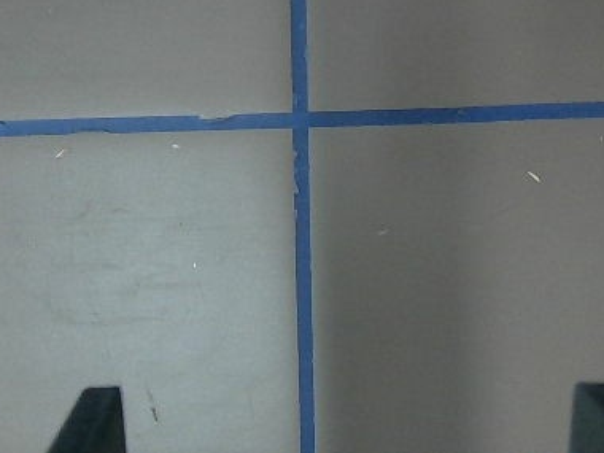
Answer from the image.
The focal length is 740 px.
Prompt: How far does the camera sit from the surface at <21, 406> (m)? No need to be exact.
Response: Roughly 0.49 m.

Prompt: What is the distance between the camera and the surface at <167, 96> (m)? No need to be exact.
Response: Maybe 0.47 m.

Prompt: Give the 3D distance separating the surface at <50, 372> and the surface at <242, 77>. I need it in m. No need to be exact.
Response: It's about 0.23 m.

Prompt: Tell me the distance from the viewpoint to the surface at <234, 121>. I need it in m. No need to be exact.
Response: That's 0.47 m.

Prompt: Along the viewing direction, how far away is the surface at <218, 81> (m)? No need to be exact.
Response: Close to 0.47 m.

